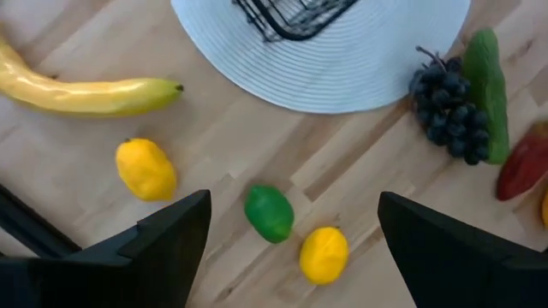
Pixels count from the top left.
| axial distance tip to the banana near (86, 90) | 0.167 m. |
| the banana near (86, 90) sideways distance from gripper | Left by 0.189 m. |
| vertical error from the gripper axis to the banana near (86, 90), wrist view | Up by 0.026 m. |
